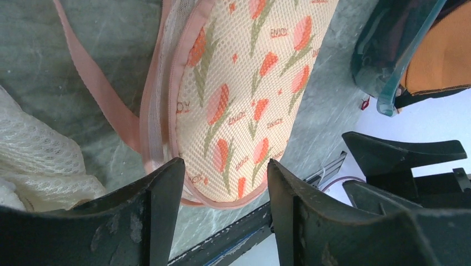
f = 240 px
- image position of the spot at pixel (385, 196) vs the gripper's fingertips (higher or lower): lower
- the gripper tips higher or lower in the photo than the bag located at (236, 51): lower
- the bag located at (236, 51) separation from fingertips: 0.075 meters
